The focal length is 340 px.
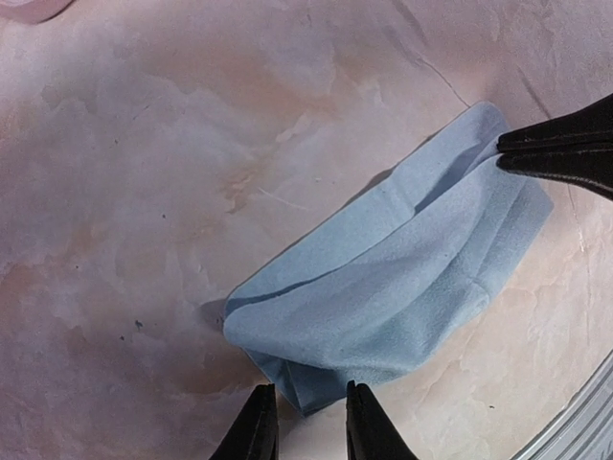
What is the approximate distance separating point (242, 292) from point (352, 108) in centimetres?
6.8

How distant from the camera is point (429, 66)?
113 millimetres

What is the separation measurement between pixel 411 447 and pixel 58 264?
14.6cm

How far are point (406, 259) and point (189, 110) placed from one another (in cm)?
8.3

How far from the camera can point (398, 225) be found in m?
0.11

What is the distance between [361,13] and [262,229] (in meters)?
0.09

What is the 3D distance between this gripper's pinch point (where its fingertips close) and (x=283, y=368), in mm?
14

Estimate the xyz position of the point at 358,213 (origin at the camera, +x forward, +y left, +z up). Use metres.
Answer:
(0.107, -0.016, 0.006)

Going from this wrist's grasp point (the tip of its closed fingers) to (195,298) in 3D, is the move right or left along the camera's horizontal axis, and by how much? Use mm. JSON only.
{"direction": "left", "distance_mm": 35}

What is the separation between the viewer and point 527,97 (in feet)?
0.41

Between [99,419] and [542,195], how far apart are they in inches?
7.83

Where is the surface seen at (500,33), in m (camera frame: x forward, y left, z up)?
(0.122, -0.091, 0.093)

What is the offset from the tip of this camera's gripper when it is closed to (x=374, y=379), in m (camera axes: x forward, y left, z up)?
(0.014, -0.022, -0.001)

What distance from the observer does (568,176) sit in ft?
0.28

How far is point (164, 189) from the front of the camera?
0.09 metres

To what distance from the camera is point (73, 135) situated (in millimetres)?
86

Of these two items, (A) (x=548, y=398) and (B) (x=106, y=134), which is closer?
(B) (x=106, y=134)

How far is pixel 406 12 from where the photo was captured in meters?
0.11

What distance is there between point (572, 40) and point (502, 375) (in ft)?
0.64

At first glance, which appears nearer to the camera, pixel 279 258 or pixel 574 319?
pixel 279 258

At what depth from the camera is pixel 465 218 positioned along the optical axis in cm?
11.3

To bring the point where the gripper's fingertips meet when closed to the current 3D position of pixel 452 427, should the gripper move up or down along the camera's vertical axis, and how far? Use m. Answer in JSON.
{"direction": "down", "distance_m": 0.034}

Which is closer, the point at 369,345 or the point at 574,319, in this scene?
the point at 369,345

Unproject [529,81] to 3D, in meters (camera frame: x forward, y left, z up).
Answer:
(0.126, -0.105, 0.071)

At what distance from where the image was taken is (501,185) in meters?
0.12
